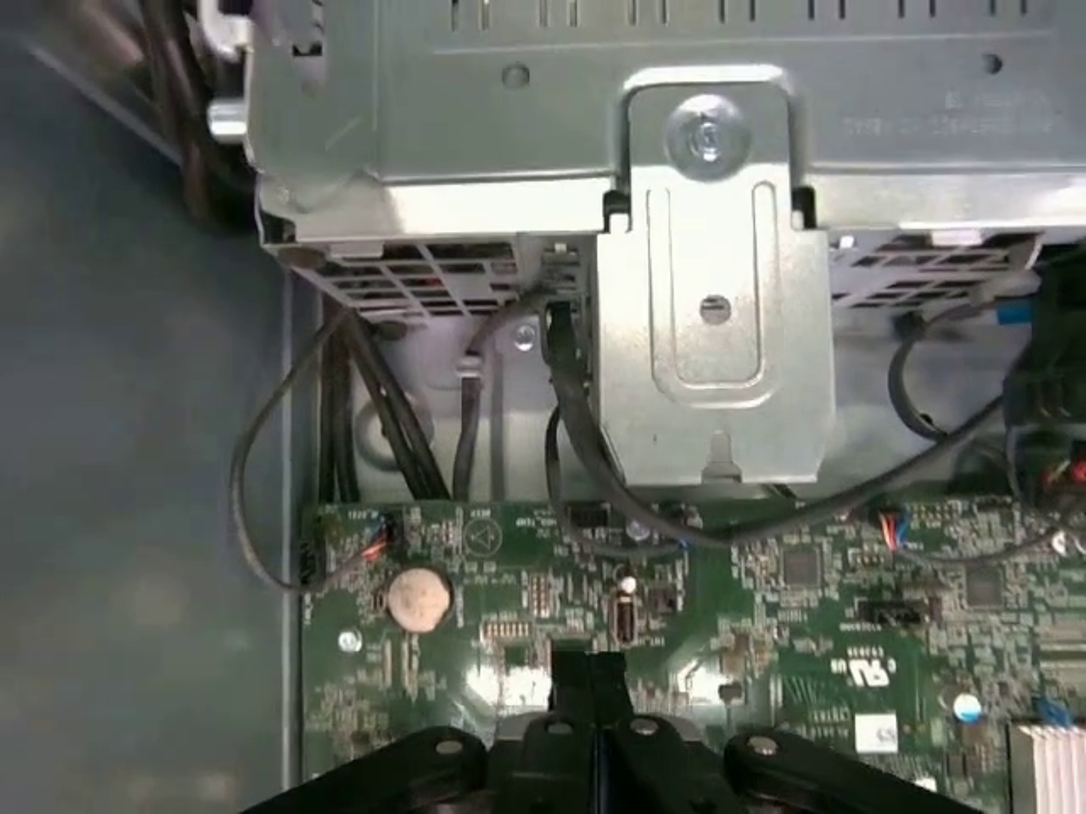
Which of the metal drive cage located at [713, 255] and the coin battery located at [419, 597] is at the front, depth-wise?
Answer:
the metal drive cage
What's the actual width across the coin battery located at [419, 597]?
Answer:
about 21 mm
